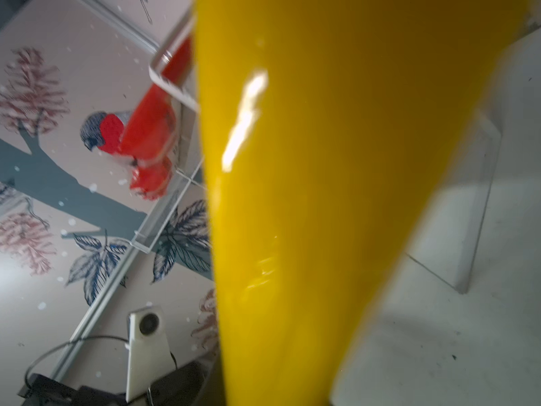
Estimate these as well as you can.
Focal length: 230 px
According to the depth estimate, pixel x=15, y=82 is 23.5 inches from the camera.
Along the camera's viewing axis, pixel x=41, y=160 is 23.9 inches out.
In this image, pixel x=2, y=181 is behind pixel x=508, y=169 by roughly 11.5 inches.
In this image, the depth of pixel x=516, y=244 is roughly 9.5 inches.
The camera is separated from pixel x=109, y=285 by 24.3 inches.
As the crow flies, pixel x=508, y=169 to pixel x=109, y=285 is 33.1 inches.
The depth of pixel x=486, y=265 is 9.9 inches.
